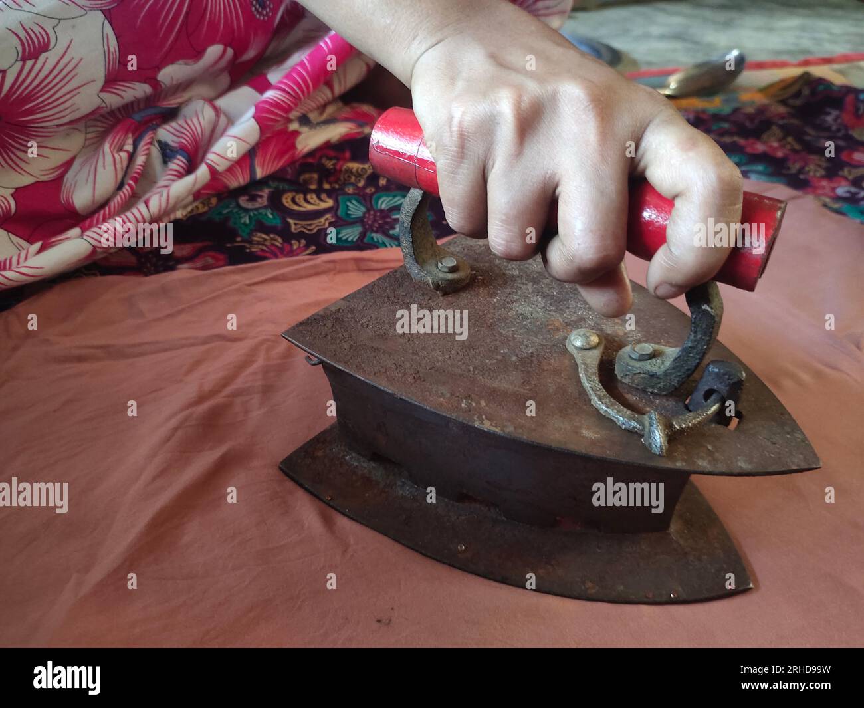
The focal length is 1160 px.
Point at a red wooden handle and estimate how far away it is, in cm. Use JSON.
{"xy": [642, 219], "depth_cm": 38.8}
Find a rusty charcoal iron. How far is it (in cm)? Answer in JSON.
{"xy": [556, 459], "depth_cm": 44.0}
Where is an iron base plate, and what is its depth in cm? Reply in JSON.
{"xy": [528, 544], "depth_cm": 47.0}
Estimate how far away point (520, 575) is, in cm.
45.9
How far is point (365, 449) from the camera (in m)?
0.501
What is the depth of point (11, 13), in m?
0.540
